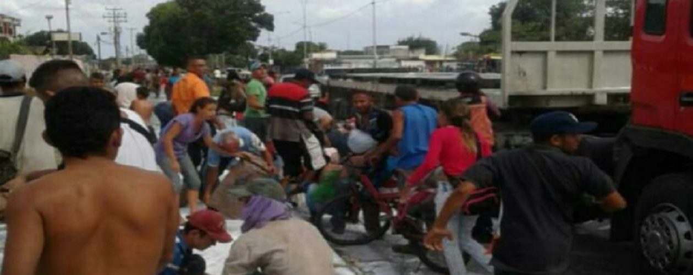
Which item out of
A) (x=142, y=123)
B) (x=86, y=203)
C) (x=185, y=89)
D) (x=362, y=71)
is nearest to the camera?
(x=86, y=203)

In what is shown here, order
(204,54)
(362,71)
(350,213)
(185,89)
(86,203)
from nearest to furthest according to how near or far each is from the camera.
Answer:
(86,203)
(350,213)
(185,89)
(362,71)
(204,54)

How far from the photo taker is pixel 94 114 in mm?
2447

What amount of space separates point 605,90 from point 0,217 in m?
5.44

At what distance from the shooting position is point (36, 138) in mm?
4477

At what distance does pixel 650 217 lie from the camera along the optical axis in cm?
580

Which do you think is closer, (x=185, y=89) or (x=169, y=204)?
(x=169, y=204)

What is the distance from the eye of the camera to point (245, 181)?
747 cm

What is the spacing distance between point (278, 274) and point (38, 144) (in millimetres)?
1688

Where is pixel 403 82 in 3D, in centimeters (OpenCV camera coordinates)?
(81, -77, 1240)

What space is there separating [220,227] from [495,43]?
47.2 metres

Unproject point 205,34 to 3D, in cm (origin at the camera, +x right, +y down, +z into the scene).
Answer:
(-853, -624, 5316)

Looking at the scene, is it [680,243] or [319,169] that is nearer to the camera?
[680,243]

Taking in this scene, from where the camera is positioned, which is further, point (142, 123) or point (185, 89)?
point (185, 89)

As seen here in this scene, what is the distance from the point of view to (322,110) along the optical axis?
1042cm

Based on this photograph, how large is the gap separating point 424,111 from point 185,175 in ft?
7.43

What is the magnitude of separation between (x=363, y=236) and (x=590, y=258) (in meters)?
1.86

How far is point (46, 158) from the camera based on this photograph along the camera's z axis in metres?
4.51

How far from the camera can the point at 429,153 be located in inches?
236

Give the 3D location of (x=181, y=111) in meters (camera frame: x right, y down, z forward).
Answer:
(-1.71, -0.27, 9.09)

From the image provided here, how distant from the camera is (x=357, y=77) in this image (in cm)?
1667

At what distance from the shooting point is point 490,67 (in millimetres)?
26141

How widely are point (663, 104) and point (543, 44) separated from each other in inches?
87.0
